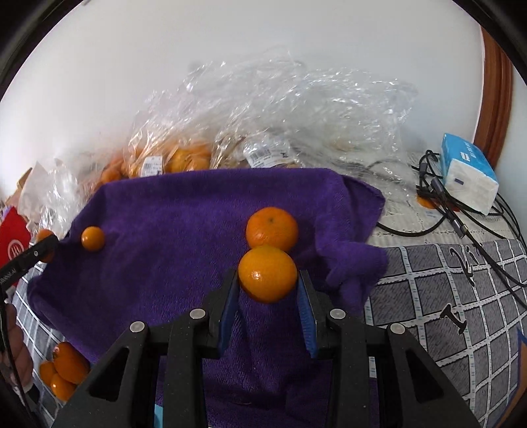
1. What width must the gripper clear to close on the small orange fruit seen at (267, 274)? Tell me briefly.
About 3.1 cm across.
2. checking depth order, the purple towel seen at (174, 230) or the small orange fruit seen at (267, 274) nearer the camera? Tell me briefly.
Pretty sure it's the small orange fruit.
